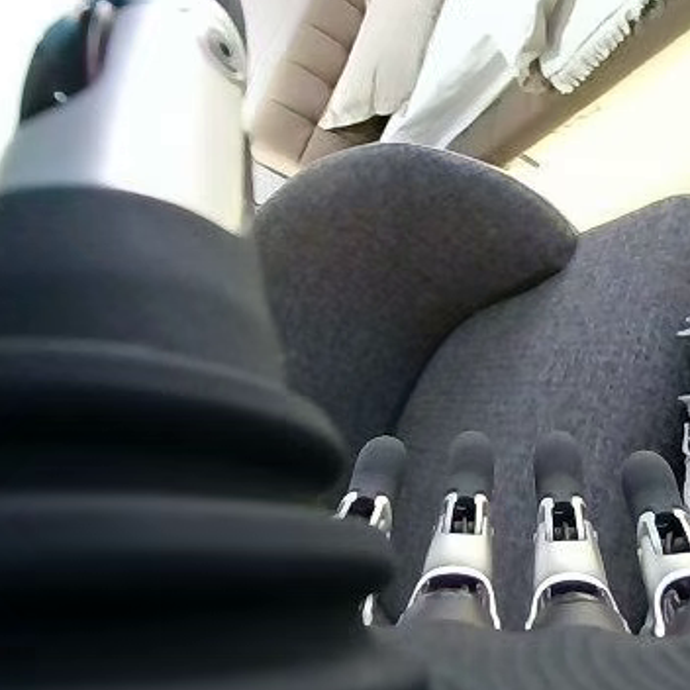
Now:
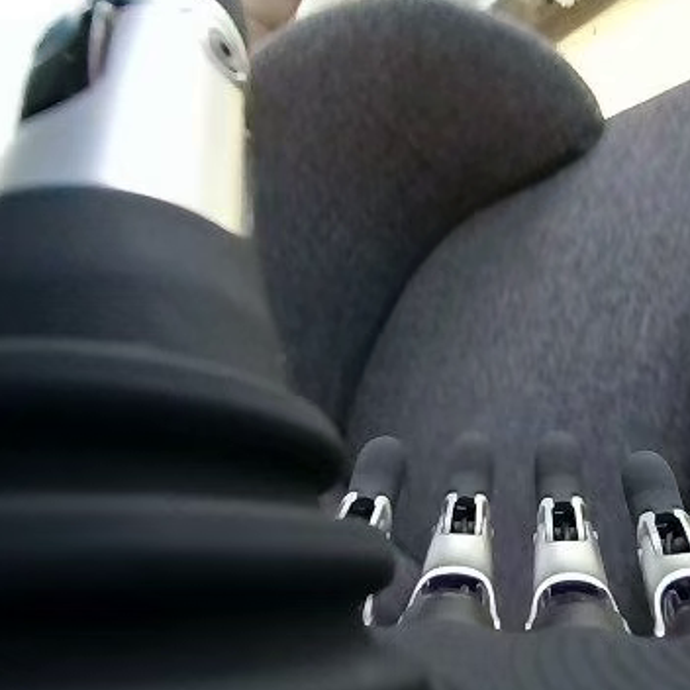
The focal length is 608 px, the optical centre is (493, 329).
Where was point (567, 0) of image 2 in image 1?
[566, 88]
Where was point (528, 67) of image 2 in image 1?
[503, 203]
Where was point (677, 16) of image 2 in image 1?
[670, 96]
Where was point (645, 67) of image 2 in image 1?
[644, 143]
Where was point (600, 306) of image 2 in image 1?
[564, 427]
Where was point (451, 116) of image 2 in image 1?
[444, 240]
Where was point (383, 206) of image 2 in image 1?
[394, 312]
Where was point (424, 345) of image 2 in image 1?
[430, 444]
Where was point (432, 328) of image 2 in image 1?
[436, 428]
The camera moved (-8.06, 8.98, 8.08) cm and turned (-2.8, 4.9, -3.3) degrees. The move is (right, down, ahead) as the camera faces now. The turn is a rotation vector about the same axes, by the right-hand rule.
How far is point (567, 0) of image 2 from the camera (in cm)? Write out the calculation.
Same point in image 1: (566, 88)
Lens distortion: too large to triangulate
Depth by eye: about 142.5 cm
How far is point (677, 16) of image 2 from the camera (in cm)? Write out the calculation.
Same point in image 1: (670, 96)
Lens distortion: too large to triangulate
Depth by eye: about 135.3 cm
